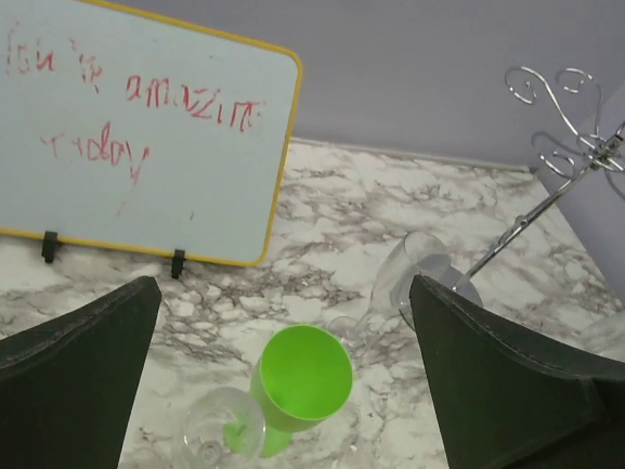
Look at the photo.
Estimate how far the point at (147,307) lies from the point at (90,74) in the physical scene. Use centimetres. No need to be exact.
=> 44cm.
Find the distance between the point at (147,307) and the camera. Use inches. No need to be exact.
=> 5in.
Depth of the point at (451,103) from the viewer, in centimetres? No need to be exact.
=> 83cm.
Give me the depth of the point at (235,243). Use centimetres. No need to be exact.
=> 56cm.
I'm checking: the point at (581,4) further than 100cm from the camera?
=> No.
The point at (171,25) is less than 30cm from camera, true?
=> No.
